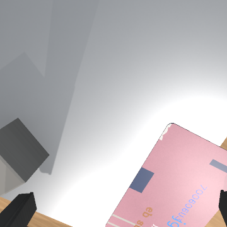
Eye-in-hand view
Input: How far would I have to move to get from the cube at pixel (0, 161) to the card at pixel (179, 182) in a straight line?
Output: 0.092 m
Input: Can you tell how far the card at pixel (179, 182) is from the camera?
Output: 0.128 m
Input: Estimate the true distance between the spot at (45, 108) and the spot at (190, 8).
Output: 0.088 m
